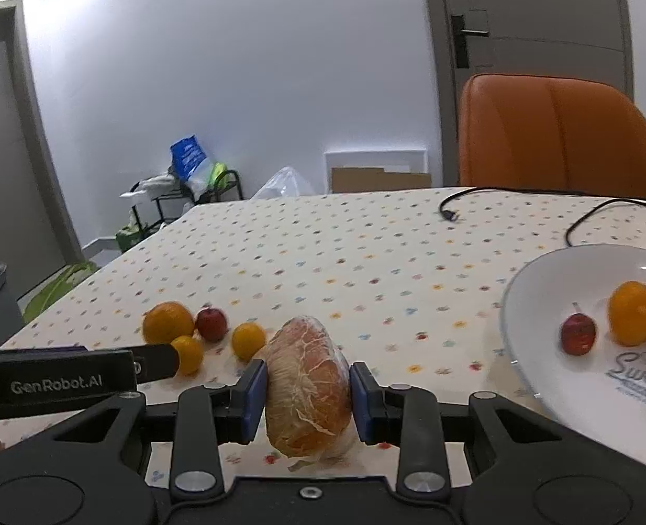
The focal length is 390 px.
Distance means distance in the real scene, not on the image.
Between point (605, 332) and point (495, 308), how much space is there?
0.084 meters

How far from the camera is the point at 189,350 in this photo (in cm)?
23.8

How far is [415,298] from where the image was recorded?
0.939 ft

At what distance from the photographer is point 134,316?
32.0 centimetres

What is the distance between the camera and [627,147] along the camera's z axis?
0.522 m

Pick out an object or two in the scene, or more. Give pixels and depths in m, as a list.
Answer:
- white plate [539,295]: 0.219 m
- dotted tablecloth [353,265]: 0.346 m
- small red apple [578,333]: 0.191 m

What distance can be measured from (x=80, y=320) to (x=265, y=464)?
0.844ft

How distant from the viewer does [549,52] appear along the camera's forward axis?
3.998 ft

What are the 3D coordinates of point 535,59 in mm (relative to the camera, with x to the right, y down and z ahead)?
(861, -825, 1258)

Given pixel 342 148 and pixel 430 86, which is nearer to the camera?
pixel 430 86

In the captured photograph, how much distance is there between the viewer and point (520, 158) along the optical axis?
53.9cm

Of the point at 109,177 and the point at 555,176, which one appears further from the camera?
the point at 109,177

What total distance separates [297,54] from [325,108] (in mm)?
283

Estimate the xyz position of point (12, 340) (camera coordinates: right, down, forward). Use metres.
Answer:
(-0.316, 0.077, 0.300)

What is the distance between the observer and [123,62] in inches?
71.88

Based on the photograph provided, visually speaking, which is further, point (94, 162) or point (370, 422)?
point (94, 162)

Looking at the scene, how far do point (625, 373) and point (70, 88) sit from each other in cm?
288.5

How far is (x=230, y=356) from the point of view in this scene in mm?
256
